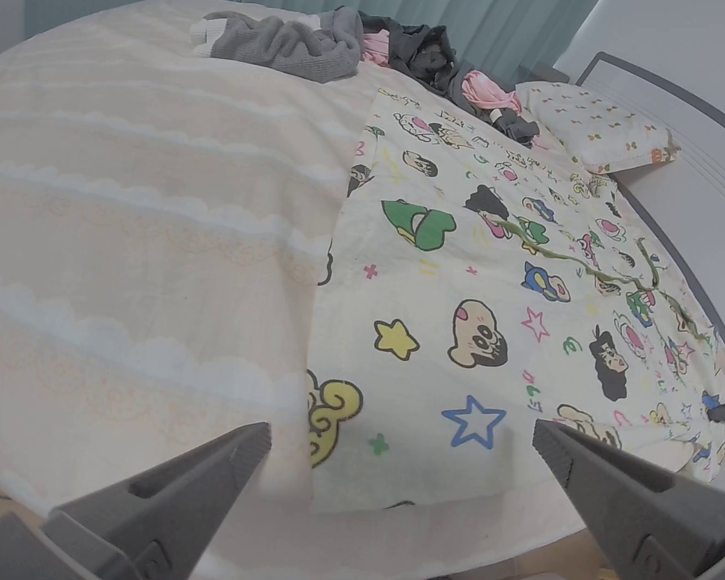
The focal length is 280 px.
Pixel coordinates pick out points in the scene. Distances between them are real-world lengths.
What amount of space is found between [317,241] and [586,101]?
1261 mm

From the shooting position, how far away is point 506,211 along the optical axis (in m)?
0.219

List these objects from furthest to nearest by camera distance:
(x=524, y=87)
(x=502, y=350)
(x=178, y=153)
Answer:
(x=524, y=87) → (x=178, y=153) → (x=502, y=350)

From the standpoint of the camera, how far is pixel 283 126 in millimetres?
217

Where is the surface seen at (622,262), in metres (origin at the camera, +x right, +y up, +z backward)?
(0.346, 0.038, -0.281)

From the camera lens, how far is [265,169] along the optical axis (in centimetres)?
17.6

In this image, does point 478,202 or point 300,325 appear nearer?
point 300,325

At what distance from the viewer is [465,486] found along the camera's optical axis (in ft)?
0.316

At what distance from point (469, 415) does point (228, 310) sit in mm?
113

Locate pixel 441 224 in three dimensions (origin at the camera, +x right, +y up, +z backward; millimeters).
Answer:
(49, 41, -169)

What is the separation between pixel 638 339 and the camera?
19.2cm

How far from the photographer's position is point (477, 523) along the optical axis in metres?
0.091

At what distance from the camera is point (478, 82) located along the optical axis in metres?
0.420

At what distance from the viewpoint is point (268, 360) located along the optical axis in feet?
0.352

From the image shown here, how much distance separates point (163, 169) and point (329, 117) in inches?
6.18

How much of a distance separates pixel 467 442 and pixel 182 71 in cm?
41.4

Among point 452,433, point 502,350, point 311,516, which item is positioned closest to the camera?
point 311,516

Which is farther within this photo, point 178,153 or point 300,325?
point 178,153

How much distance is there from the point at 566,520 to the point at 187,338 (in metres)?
0.203

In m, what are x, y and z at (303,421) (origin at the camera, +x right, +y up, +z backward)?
(-0.022, -0.048, -0.098)

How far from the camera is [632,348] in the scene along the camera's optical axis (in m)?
0.181

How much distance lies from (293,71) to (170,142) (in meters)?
0.215

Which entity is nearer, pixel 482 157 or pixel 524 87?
pixel 482 157
